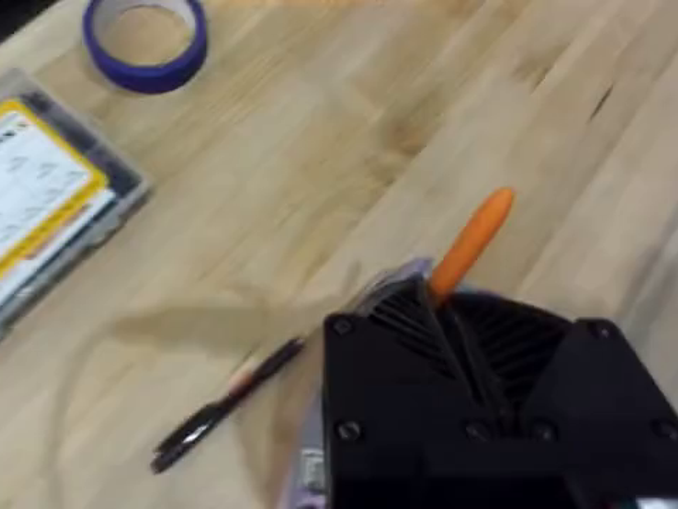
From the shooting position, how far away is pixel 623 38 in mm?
528

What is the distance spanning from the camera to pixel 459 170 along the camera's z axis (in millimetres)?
453

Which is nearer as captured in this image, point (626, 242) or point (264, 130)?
point (264, 130)

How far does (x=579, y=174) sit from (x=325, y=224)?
241 millimetres

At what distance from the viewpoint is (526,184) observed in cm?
46.2

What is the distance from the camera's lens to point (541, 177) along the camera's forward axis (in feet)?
1.533

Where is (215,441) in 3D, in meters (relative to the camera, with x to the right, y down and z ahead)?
(-0.086, 0.131, 0.354)

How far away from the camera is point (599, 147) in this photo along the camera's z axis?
489 millimetres

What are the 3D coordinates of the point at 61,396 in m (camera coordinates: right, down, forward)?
(-0.189, 0.097, 0.341)

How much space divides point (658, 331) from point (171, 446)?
0.406 metres

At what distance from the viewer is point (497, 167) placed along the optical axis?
461mm

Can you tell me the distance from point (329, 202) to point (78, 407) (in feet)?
0.780

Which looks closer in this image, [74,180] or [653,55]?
[74,180]

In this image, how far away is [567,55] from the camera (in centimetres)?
50.9

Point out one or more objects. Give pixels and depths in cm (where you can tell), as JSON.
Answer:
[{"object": "blue tape roll", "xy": [144, 34], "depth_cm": 42.8}, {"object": "orange pen", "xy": [472, 243]}]

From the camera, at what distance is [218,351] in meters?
0.371

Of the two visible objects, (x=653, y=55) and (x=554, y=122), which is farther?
(x=653, y=55)

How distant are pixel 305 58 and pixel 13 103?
23.3 centimetres
